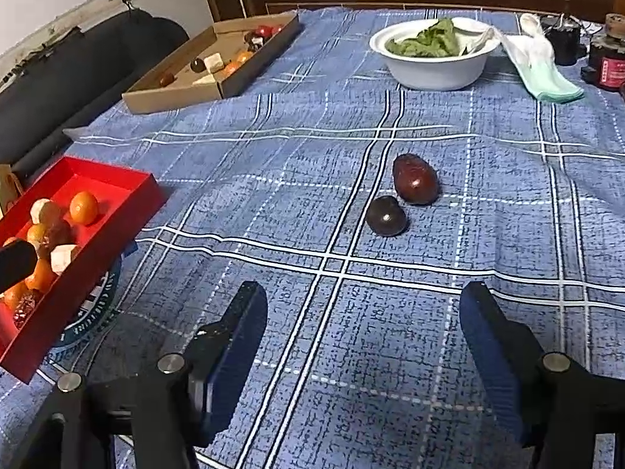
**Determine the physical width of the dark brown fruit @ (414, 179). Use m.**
0.031 m.

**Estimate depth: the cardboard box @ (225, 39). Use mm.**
678 mm.

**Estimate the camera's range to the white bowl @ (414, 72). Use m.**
0.374 m.

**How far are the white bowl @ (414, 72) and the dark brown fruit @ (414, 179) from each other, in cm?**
16.4 cm.

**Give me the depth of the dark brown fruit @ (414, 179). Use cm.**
25.9 cm.

